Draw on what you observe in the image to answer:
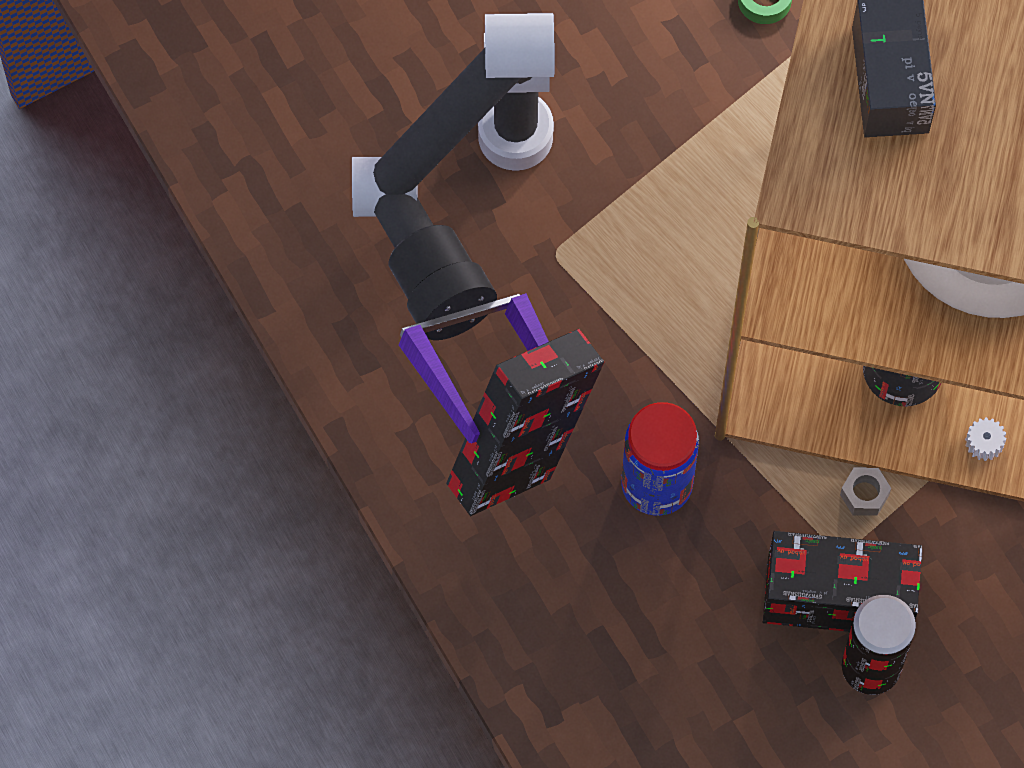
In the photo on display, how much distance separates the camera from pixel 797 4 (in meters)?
3.771

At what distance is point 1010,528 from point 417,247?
1.943 ft

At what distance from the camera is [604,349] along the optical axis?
3.648 m

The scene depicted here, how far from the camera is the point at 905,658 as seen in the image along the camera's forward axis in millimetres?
3472

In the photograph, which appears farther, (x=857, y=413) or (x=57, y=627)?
(x=57, y=627)

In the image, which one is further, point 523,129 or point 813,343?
point 523,129

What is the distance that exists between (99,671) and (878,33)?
1411 millimetres

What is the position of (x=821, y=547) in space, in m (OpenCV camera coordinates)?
(0.272, 0.143, 3.503)

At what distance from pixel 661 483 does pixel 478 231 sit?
1.101 ft

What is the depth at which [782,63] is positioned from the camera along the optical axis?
3.749 meters

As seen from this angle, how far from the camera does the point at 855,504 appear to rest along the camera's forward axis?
3.574m

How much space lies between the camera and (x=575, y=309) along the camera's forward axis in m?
3.661

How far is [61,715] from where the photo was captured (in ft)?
13.765

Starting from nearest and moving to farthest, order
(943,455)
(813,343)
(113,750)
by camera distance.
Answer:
1. (813,343)
2. (943,455)
3. (113,750)

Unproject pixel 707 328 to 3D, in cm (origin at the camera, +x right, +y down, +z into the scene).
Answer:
(17.9, -5.1, 365.5)

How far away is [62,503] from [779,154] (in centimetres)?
134.1

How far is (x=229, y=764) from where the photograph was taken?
164.48 inches
